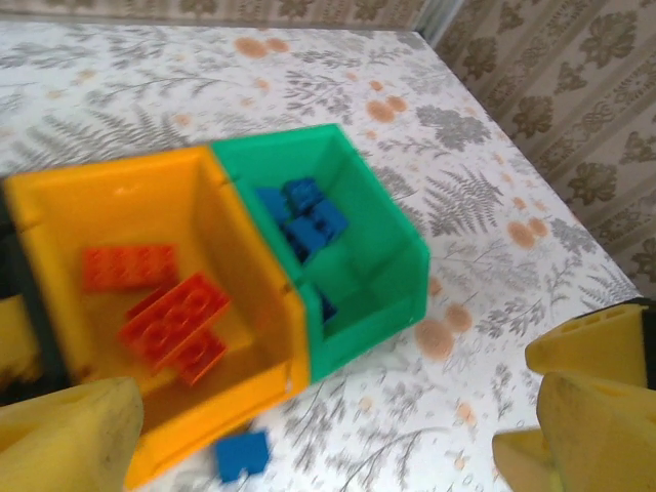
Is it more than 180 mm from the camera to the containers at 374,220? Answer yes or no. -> yes
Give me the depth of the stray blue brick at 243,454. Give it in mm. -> 235 mm
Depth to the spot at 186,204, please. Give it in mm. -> 312 mm
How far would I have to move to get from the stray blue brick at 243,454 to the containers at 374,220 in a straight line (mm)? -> 200 mm
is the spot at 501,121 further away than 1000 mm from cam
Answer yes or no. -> no
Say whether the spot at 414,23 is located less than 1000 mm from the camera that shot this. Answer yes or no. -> yes
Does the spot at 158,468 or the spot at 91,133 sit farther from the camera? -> the spot at 91,133
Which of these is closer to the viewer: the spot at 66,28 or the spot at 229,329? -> the spot at 229,329
